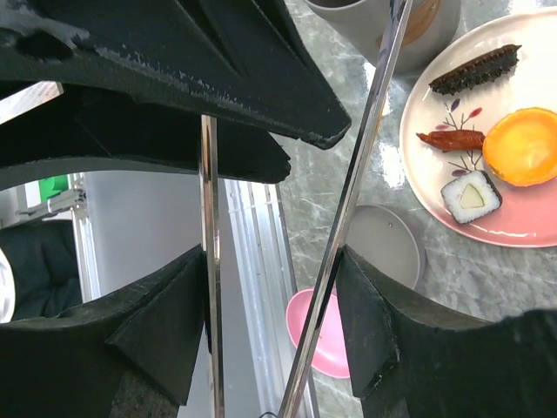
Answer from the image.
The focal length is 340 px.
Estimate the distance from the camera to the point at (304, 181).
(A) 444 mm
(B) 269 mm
A

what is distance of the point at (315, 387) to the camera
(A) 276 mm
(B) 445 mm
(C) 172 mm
B

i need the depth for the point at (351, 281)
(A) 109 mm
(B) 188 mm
A

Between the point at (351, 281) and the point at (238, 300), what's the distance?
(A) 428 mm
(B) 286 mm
A

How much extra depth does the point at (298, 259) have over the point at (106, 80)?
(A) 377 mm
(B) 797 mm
A

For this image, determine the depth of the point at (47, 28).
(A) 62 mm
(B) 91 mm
A

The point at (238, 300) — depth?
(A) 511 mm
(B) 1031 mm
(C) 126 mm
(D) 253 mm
A

